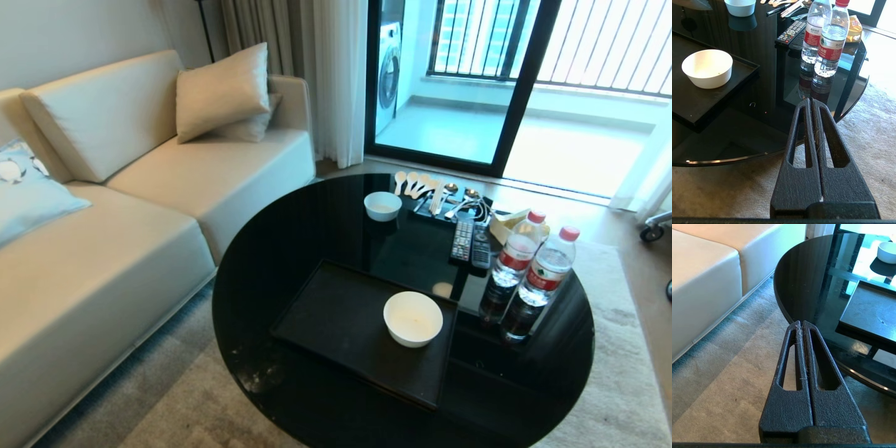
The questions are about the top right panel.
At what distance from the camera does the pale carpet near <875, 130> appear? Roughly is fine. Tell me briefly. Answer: From where the picture was taken, the pale carpet near <875, 130> is about 1016 mm away.
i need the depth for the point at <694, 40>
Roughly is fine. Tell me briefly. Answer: The point at <694, 40> has a depth from the camera of 647 mm.
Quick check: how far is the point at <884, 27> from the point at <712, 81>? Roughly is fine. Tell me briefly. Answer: Taking depth into account, the point at <884, 27> and the point at <712, 81> are 1829 mm apart.
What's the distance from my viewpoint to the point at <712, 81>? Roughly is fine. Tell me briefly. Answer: Measured from the camera, the point at <712, 81> is 493 mm away.
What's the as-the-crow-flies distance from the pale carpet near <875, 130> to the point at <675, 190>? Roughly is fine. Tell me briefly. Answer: Going straight from the pale carpet near <875, 130> to the point at <675, 190> covers 941 mm.
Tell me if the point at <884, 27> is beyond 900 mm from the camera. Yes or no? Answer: Yes.
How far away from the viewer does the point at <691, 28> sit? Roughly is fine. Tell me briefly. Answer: The depth of the point at <691, 28> is 728 mm.
